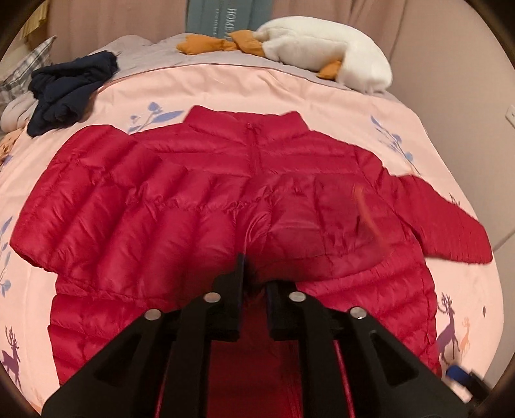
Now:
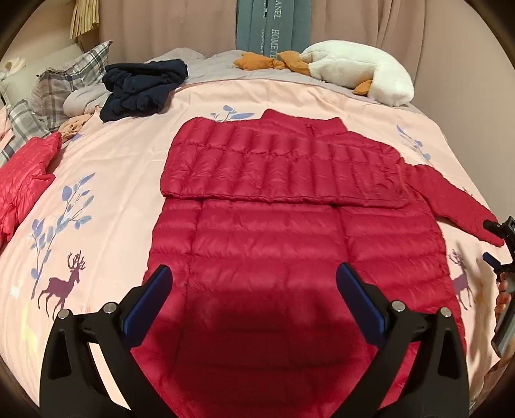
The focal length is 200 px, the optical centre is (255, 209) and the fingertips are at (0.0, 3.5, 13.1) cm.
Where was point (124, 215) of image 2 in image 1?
[31, 285]
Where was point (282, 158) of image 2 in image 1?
[185, 214]
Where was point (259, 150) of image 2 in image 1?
[151, 194]
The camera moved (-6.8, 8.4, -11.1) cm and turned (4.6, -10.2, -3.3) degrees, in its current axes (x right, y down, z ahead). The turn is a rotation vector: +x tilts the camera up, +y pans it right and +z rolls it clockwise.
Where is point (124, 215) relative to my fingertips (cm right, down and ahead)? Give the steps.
Match in image 1: (31, 285)
Lens distortion: too large to triangulate
Estimated depth: about 26.4 cm
Right of the camera: about -20.7 cm
Down from the camera: about 1.0 cm
Offset = (right, down, depth) - fingertips = (-20.7, 1.0, 26.4) - (0.0, 3.5, 13.1) = (-20.7, -2.5, 13.3) cm
Between the fingers? no
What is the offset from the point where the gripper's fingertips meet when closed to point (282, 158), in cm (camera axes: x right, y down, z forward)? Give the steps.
Match in image 1: (185, 214)
Lens distortion: small
Corrected for the turn = (185, 214) rotated by (-4.6, 10.2, 3.3) degrees = (222, 227)
Parallax in y = 227 - 158 = 69 px
Pixels from centre = 227 - 209 = 18 px
Depth = (focal length * move down - pixels from centre * move ahead) / parallax = (200 * 8.4 - 18 * (-11.1)) / 69 = (1680 - (-199.8)) / 69 = 1879.8 / 69 = 27.2 cm
Right of the camera: about 3.7 cm
Down from the camera: about -7.2 cm
Offset = (right, down, depth) - fingertips = (3.7, -7.2, 27.2) - (0.0, 3.5, 13.1) = (3.7, -10.7, 14.1) cm
Between the fingers? no
